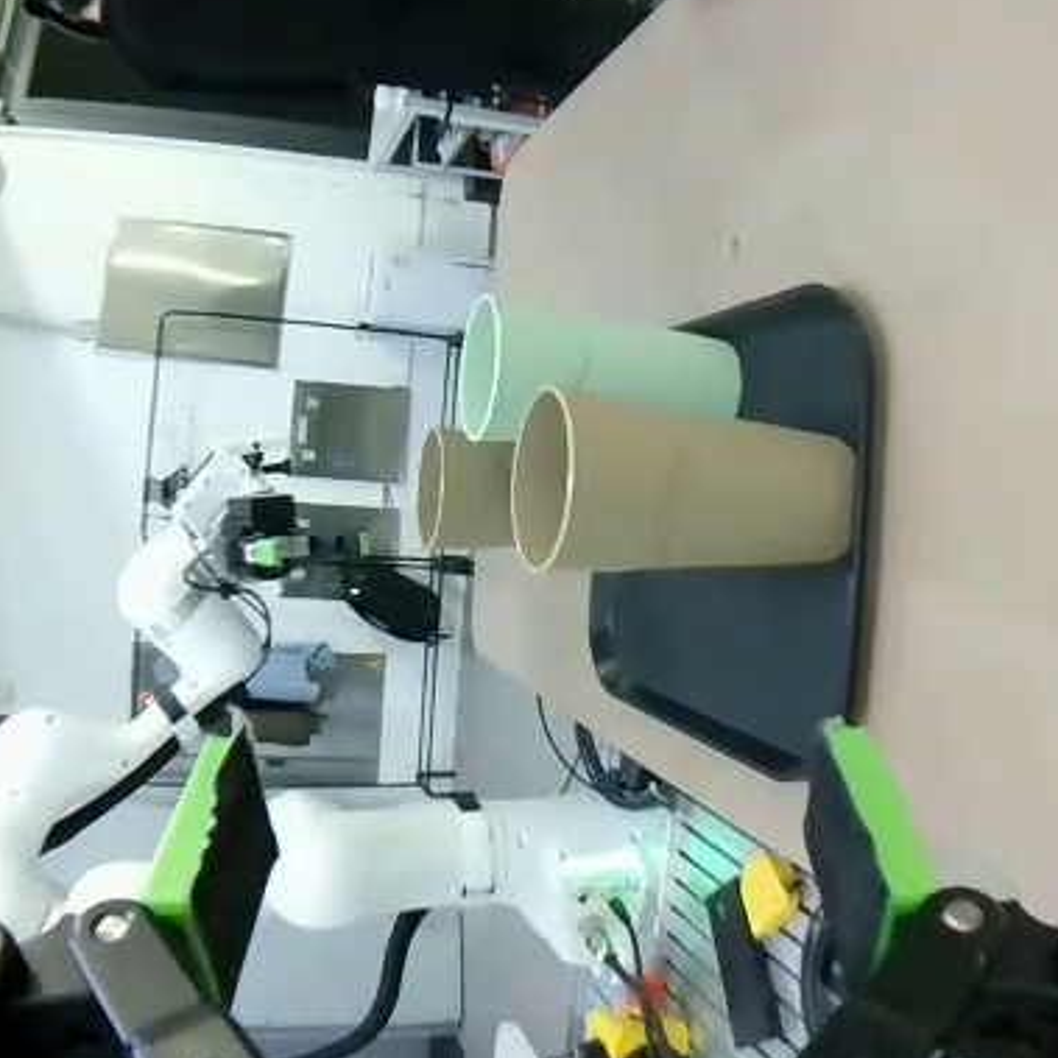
### What would you say the width of the tan cup at pixel (618, 487) is?
The estimated width of the tan cup at pixel (618, 487) is 6.8 cm.

### Which of these is closer to the viewer: the tan cup at pixel (618, 487) or the mint cup at pixel (520, 347)?
Looking at the tan cup at pixel (618, 487) and the mint cup at pixel (520, 347), the camera sits closer to the tan cup.

### Estimate how far from the lens the tray is.
The scene depth at the tray is 58.1 cm.

### How long is the tan cup at pixel (618, 487) physically?
Taking its longest dimension, the tan cup at pixel (618, 487) measures about 16.8 cm.

